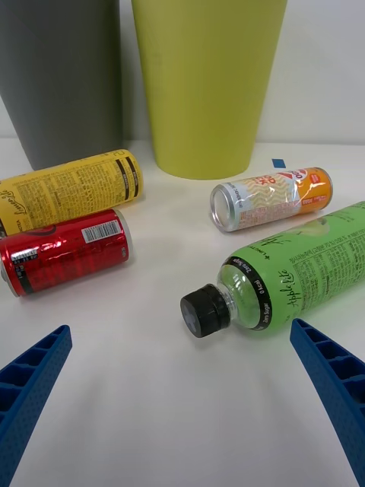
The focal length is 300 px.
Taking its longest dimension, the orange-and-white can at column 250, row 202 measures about one hundred thirty-nine millimetres.
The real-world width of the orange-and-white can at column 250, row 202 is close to fifty-one millimetres.
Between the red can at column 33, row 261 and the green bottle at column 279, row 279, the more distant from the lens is the red can.
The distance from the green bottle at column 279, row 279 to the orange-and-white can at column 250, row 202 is one hundred thirty millimetres.
